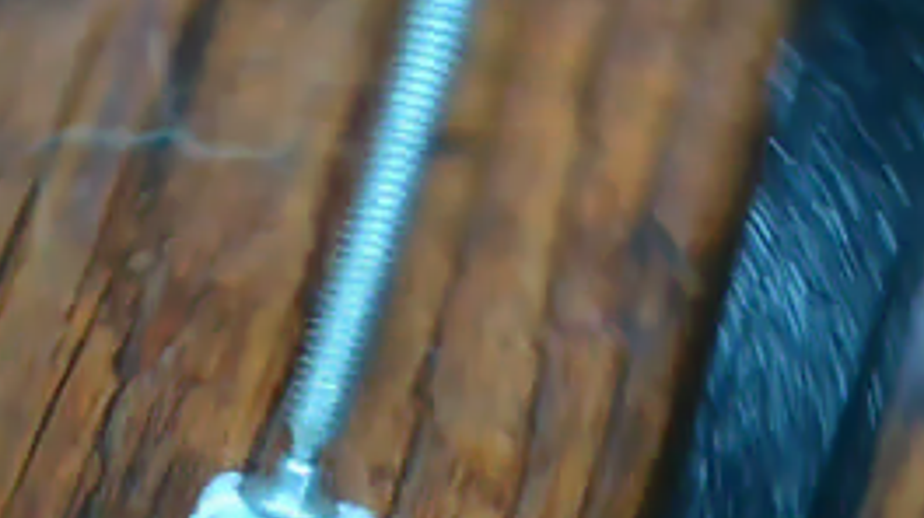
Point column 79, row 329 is 0 mm above the table.
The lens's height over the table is 374 mm.
